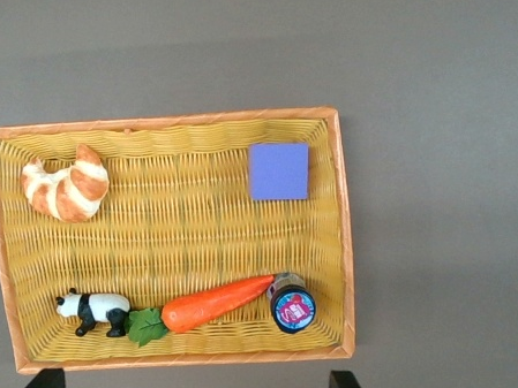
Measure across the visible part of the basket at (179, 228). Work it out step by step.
True span ≈ 27.7 cm
Edges: (161, 117), (177, 364)
Span in the image = √((177 − 161)² + (364 − 117)²) = 248 px
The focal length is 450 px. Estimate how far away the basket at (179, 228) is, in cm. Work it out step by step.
Depth = focal length × true span ÷ span in the image = 450 × 27.7 ÷ 248 = 50.3 cm
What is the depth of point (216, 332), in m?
0.552
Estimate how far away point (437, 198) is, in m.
0.553
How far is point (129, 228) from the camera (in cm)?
55.6
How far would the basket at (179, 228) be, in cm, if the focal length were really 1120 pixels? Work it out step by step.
Depth = focal length × true span ÷ span in the image = 1120 × 27.7 ÷ 248 = 125.1 cm
